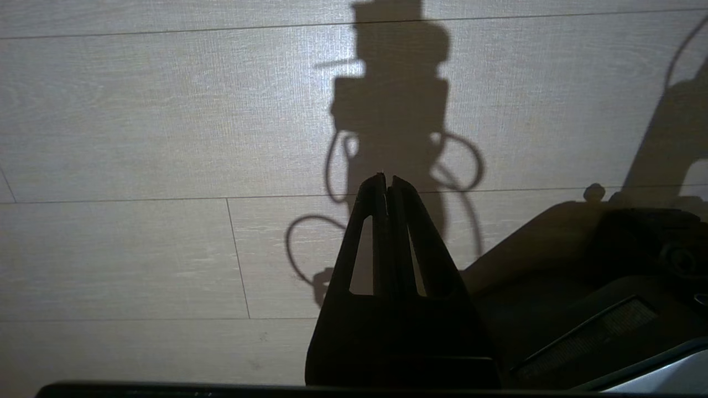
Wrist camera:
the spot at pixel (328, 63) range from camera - 404 millimeters
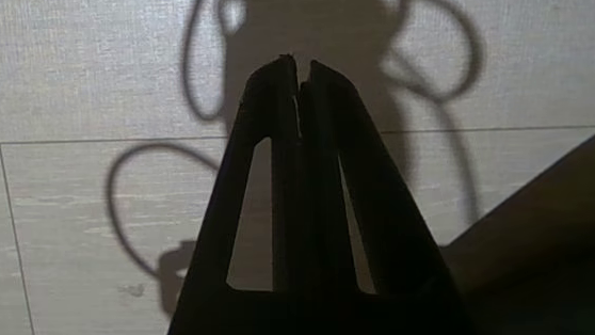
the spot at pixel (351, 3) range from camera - 446 millimeters
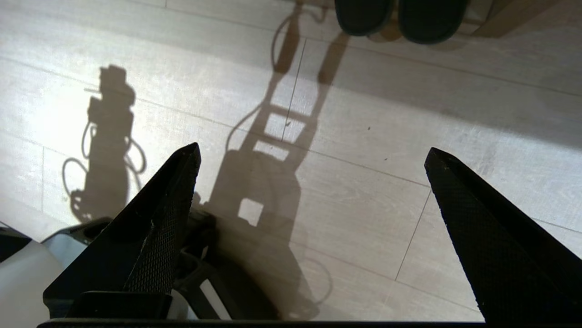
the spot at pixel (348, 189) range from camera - 565 millimeters
